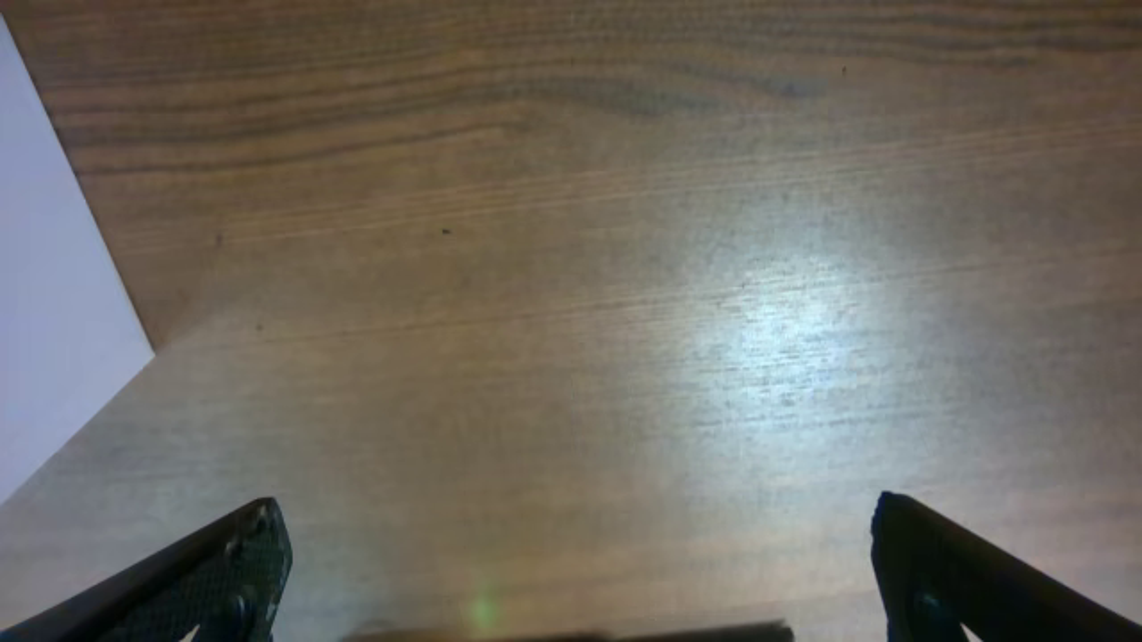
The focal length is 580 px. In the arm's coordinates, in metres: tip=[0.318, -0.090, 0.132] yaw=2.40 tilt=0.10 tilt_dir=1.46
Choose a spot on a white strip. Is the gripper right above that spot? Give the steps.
White strip: at (52, 305)
Going straight down, the gripper lands at: (546, 229)
Offset right in the picture ≈ -0.163 m
Offset up in the picture ≈ -0.013 m
Picture right, in the arm's axes = (cos(yaw), sin(yaw)) = (cos(2.40), sin(2.40)) = (-0.737, 0.675)
Picture up, in the arm's axes = (-sin(yaw), cos(yaw)) = (-0.675, -0.737)
Move = offset right × picture right + offset up × picture up = -0.163 × (-0.737, 0.675) + (-0.013) × (-0.675, -0.737) = (0.129, -0.100) m
Goal = tip + move = (0.318, -0.090) + (0.129, -0.100) = (0.447, -0.190) m
Length of the move = √(0.129² + (-0.100)²) = 0.163 m
Lined up (within 0.02 m)? 0.163 ≥ 0.02, so no
